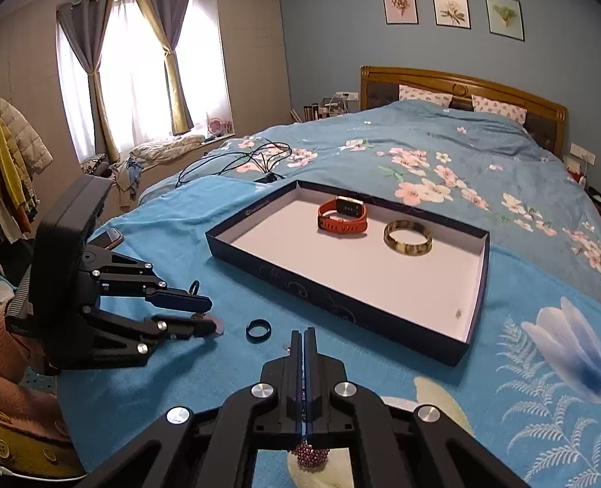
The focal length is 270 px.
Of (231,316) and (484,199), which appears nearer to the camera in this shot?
(231,316)

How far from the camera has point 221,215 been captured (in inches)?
15.96

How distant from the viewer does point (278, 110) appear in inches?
107.04

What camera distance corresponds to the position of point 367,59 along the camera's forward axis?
1.989 m

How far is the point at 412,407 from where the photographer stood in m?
0.150

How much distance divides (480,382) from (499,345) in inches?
1.85

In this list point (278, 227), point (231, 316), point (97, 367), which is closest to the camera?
point (97, 367)

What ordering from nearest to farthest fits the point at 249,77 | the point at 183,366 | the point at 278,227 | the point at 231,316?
the point at 183,366 → the point at 231,316 → the point at 278,227 → the point at 249,77

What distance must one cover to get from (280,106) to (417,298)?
9.727 feet

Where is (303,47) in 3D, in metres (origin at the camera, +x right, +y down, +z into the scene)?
(0.038, -2.116, 2.294)

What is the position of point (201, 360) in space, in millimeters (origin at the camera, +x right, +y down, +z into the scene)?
(-85, 97, 200)

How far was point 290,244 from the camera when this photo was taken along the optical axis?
328mm

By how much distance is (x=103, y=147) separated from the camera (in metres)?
1.729

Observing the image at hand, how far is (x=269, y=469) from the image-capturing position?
0.124m

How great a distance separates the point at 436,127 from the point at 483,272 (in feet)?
4.520

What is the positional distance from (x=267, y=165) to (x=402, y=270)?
0.770m

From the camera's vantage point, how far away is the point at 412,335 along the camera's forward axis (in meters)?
0.182

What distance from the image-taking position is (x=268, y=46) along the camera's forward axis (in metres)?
2.267

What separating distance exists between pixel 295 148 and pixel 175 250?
34.29 inches

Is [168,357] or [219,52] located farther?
[219,52]

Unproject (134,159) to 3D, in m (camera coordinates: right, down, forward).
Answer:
(-1.379, -0.747, 1.852)

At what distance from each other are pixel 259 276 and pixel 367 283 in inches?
4.40
